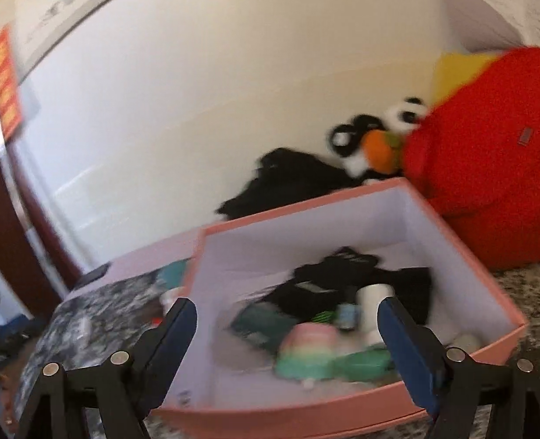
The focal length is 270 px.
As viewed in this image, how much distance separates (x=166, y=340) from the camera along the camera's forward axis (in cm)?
8.5

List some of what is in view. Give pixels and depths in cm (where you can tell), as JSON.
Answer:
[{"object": "white bottle", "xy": [373, 301]}, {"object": "panda plush", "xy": [379, 137], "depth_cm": 56.5}, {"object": "green tape measure", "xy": [364, 362], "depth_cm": 25.7}, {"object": "pink box", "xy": [292, 415], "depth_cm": 17.0}, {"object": "dark teal packet", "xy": [259, 321], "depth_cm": 34.5}, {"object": "red backpack", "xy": [506, 177], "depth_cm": 29.6}]

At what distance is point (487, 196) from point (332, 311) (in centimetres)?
30.6

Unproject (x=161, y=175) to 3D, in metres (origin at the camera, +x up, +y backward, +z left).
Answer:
(0.146, -0.834, 0.359)

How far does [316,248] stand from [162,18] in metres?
0.778

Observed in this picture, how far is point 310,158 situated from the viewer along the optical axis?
0.778 m

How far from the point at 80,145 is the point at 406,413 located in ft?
3.619

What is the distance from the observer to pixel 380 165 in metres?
0.574

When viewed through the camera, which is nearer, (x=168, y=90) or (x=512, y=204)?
(x=512, y=204)

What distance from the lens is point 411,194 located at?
36.9 centimetres

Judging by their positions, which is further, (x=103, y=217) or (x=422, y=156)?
(x=103, y=217)

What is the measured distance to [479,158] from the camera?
0.333 m

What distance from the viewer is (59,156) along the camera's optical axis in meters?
0.787

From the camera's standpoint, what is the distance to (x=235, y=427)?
194 millimetres

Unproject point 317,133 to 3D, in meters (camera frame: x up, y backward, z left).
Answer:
(0.257, -0.768, -0.139)

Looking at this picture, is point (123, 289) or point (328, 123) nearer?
point (123, 289)

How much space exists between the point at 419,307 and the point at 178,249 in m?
0.626

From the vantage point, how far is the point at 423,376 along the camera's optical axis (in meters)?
0.064
